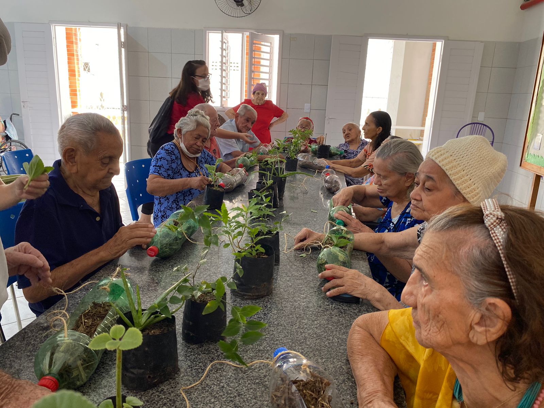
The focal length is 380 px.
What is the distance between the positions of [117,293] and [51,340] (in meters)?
0.19

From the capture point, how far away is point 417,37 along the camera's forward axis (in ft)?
18.4

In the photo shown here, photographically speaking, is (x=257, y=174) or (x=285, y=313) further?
(x=257, y=174)

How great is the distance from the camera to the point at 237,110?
164 inches

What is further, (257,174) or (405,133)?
(405,133)

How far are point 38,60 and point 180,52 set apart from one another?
217 centimetres

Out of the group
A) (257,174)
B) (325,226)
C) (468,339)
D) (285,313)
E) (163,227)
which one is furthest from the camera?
(257,174)

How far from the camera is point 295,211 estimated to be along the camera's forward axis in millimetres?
2053

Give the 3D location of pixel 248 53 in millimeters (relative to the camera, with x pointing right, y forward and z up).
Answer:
(-378, 6086, 2401)

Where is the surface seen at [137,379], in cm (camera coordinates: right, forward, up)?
(-26, 73, -34)

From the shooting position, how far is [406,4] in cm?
555

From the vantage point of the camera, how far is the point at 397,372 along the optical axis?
92cm

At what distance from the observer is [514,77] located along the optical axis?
569 centimetres

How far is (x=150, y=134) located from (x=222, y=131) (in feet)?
2.19

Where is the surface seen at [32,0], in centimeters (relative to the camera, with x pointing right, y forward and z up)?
(-355, 564, 302)

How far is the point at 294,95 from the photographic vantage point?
19.7ft

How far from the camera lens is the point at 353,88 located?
5.83m

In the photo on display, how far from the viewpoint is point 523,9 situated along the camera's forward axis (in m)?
5.43

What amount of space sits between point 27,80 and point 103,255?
19.6 ft

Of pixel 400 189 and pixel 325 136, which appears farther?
pixel 325 136

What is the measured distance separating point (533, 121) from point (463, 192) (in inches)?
126

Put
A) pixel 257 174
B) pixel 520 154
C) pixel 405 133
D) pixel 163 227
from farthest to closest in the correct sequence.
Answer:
pixel 405 133, pixel 520 154, pixel 257 174, pixel 163 227

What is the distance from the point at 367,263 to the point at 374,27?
5.22 m
